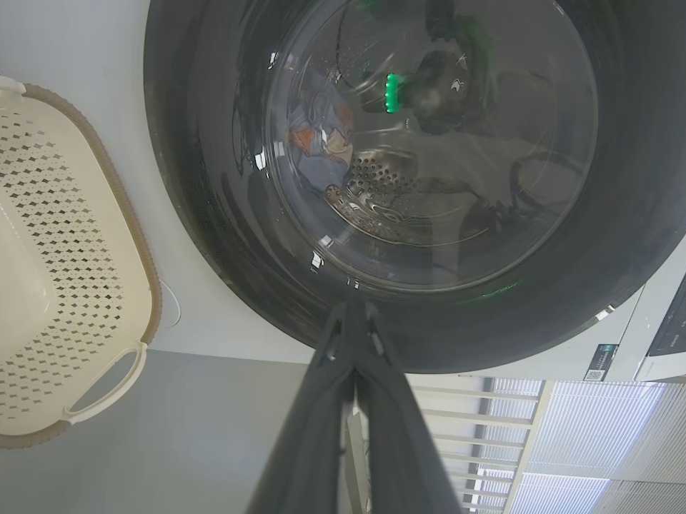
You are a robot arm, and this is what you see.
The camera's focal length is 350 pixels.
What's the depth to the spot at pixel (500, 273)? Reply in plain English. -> From the lens, the spot at pixel (500, 273) is about 0.338 meters away.
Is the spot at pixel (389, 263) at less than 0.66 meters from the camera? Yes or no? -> Yes.
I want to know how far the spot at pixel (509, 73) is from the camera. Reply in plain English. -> The distance between the lens and the spot at pixel (509, 73) is 0.263 meters.
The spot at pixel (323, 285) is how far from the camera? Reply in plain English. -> The spot at pixel (323, 285) lies at roughly 0.373 meters from the camera.
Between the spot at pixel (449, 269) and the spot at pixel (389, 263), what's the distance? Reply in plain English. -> The estimated distance from the spot at pixel (389, 263) to the spot at pixel (449, 269) is 0.064 meters.
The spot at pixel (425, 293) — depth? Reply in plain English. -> The camera is separated from the spot at pixel (425, 293) by 0.365 meters.
